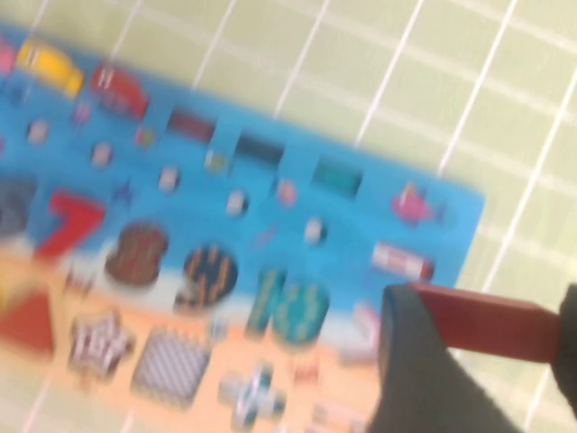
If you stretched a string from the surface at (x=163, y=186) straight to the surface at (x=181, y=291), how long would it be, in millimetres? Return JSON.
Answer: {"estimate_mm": 60}
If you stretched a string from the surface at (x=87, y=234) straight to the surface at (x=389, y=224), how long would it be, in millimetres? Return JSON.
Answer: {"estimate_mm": 167}
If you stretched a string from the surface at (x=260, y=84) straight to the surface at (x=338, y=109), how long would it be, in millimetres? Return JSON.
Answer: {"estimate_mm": 47}
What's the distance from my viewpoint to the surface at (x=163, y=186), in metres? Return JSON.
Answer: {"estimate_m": 0.304}
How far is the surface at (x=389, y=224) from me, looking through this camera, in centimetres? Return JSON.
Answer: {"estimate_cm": 30.3}
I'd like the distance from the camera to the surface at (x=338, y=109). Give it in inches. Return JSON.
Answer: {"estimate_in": 12.2}
